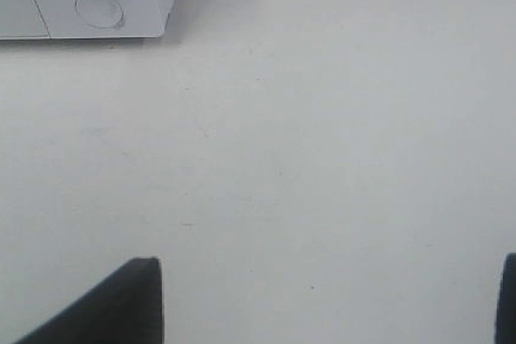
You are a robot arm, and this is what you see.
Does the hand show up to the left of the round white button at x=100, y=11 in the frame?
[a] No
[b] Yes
a

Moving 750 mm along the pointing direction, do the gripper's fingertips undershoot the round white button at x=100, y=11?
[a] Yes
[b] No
b

